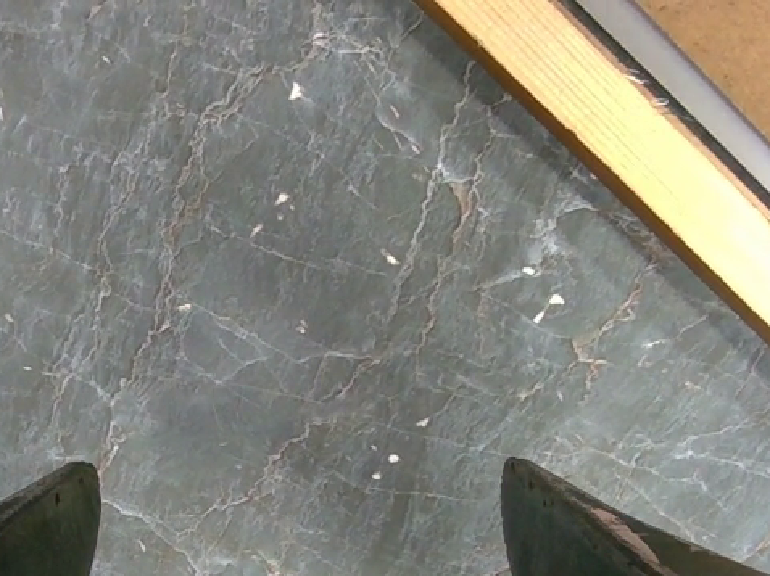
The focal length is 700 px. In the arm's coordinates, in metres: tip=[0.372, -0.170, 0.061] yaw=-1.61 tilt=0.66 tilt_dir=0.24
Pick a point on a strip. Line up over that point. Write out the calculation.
Strip: pixel (524, 39)
Spot straight below the gripper: (334, 411)
Gap right in the picture ≈ 0.043 m
Gap up in the picture ≈ 0.090 m
Picture right, in the arm's axes = (cos(yaw), sin(yaw)) = (cos(-1.61), sin(-1.61)) = (-0.039, -0.999)
Picture up, in the arm's axes = (-sin(yaw), cos(yaw)) = (0.999, -0.039)
Move = gap right × picture right + gap up × picture up = 0.043 × (-0.039, -0.999) + 0.090 × (0.999, -0.039) = (0.088, -0.046) m
Target = tip + move = (0.372, -0.170) + (0.088, -0.046) = (0.460, -0.216) m
Length of the move = √(0.088² + (-0.046)²) = 0.099 m
Lined up already (within 0.02 m)? 0.099 ≥ 0.02, so no
